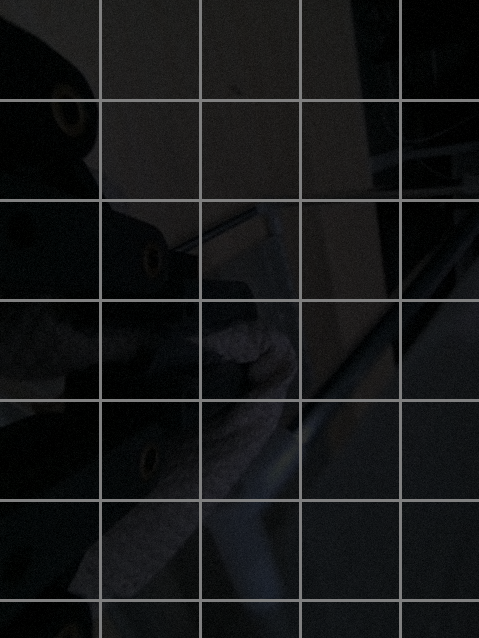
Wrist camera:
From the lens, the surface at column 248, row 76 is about 34.8 cm away.
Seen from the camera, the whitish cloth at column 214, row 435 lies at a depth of 9.8 cm.
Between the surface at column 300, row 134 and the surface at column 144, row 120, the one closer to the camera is the surface at column 144, row 120.
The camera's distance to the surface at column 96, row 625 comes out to 30.6 cm.
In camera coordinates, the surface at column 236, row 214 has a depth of 35.7 cm.
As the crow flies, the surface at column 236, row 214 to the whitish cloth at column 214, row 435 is 28.3 cm.
